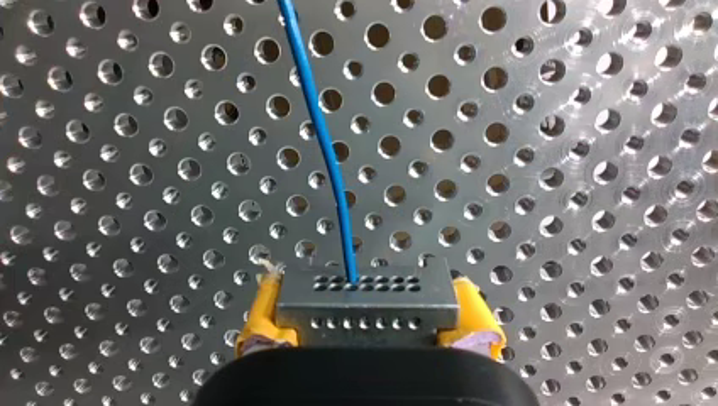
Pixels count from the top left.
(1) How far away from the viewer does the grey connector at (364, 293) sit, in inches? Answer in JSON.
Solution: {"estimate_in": 4.7}
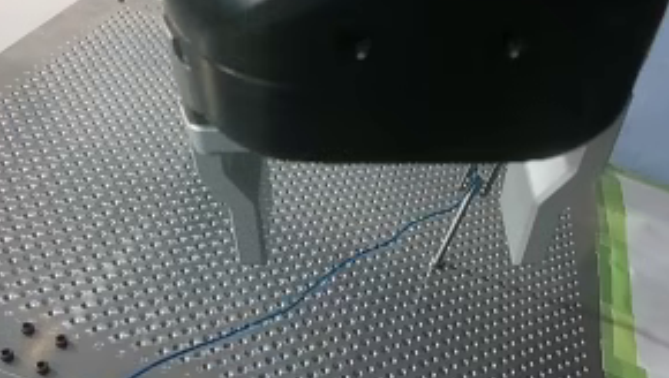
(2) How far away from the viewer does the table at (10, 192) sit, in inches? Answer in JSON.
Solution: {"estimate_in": 27.7}
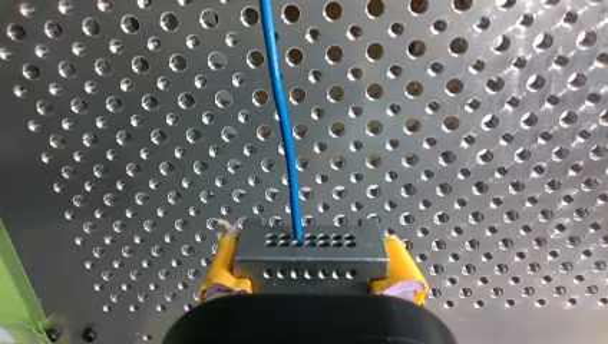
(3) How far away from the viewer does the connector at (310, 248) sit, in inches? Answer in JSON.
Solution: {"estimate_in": 5.0}
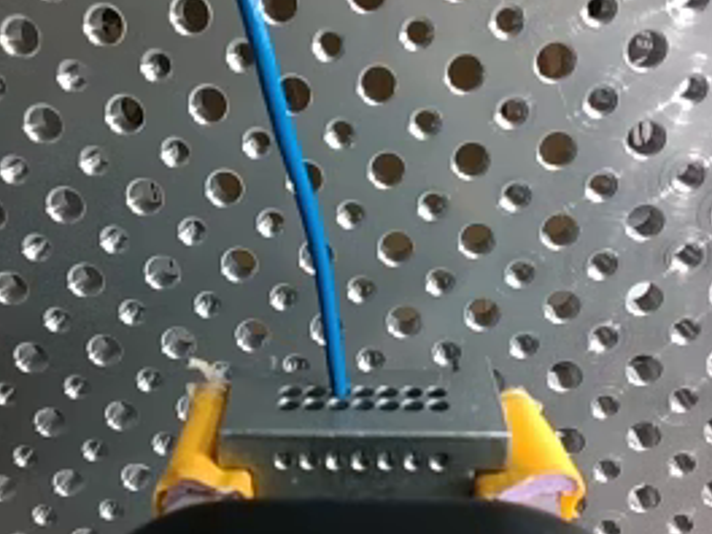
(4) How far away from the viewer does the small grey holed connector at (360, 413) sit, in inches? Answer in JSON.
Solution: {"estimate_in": 4.6}
